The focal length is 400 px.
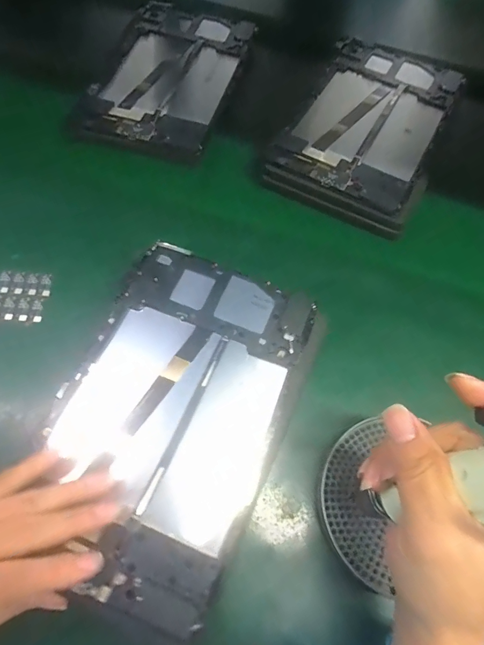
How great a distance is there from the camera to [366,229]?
38.7 centimetres

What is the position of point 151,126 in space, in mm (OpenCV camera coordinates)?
(-97, -210, 425)

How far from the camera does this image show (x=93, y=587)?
0.752 ft

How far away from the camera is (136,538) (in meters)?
0.24

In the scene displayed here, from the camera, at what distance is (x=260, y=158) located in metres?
0.40

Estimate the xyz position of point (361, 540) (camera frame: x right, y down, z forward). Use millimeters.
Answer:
(80, 145, 264)

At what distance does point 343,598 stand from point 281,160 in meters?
0.37

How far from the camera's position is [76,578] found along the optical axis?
21.2cm

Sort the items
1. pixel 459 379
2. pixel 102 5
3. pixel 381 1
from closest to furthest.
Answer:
1. pixel 459 379
2. pixel 102 5
3. pixel 381 1

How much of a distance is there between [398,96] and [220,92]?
0.662ft

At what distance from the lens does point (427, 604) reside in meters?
0.17

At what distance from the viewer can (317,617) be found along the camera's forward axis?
26.2cm

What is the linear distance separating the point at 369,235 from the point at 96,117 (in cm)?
31.2

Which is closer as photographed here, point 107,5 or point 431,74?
point 431,74

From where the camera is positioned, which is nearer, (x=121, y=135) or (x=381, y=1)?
(x=121, y=135)

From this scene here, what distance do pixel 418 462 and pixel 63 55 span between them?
840mm

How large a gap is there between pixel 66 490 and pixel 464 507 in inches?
8.18

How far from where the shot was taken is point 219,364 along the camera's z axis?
29.3cm

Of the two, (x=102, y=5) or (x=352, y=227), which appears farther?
(x=102, y=5)

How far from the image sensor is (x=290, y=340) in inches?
11.81

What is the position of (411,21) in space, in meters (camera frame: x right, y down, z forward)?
(0.345, -0.612, 0.807)

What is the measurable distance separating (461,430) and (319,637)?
0.17 m

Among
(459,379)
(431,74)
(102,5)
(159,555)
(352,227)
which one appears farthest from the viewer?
(102,5)
